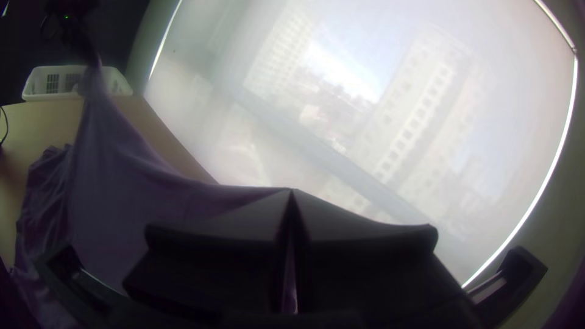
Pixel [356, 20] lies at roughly 22.6 inches from the camera.
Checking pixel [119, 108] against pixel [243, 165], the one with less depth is pixel [119, 108].
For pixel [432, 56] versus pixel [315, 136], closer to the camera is pixel [432, 56].
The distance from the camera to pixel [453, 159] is 19.3 inches.
